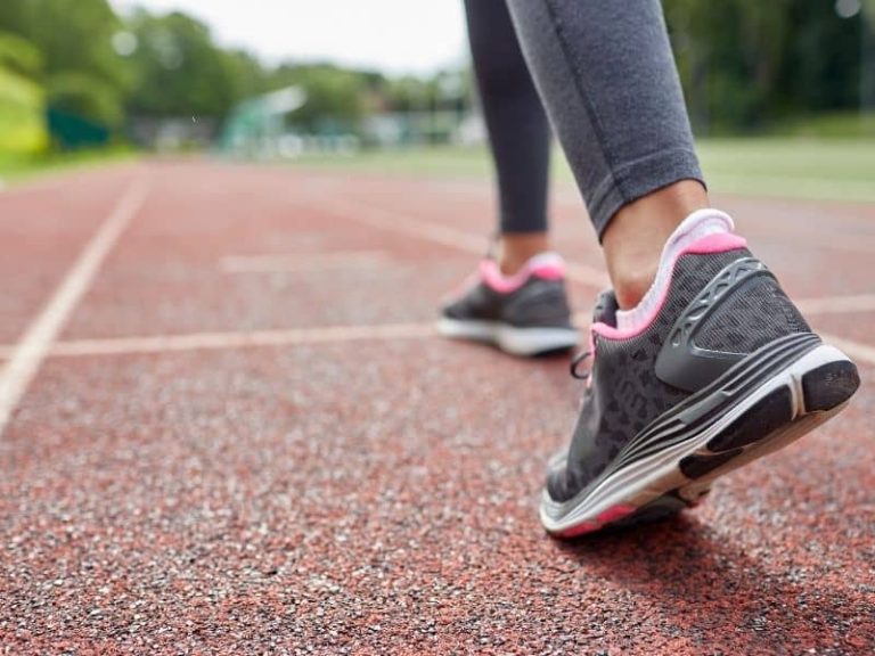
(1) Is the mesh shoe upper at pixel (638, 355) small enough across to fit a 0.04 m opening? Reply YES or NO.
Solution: NO
